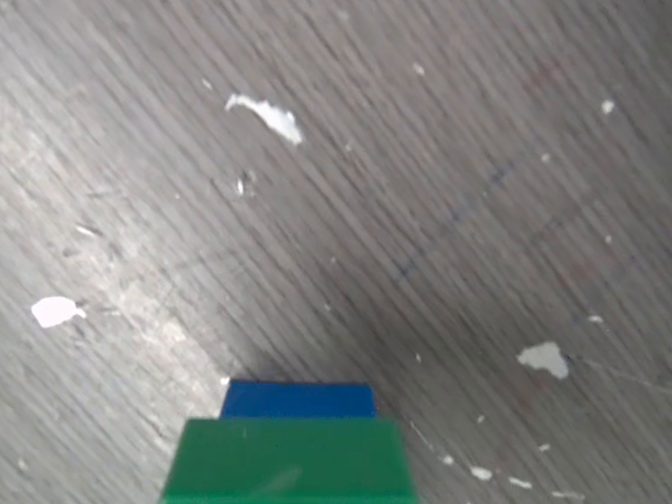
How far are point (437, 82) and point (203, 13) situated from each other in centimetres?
4.6

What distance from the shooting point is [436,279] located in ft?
0.414

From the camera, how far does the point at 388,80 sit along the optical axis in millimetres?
117

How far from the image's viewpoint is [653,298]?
0.128 metres

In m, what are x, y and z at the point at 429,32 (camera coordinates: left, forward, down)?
(-0.017, 0.115, -0.038)

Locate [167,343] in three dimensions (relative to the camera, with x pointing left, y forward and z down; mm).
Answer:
(37, 129, 18)

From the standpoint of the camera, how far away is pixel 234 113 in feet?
0.386

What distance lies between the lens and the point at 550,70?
117mm

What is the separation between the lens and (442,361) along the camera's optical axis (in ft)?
0.429

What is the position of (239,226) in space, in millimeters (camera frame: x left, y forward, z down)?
(20, 123, -5)

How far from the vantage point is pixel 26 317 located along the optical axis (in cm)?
12.7

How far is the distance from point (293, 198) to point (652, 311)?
77mm

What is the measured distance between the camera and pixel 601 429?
13.5cm

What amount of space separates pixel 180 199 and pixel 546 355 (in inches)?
3.23

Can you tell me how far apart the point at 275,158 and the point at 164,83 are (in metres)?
0.025

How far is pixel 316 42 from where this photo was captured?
0.376 ft

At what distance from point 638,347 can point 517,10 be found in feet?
0.226

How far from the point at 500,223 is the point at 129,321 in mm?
79
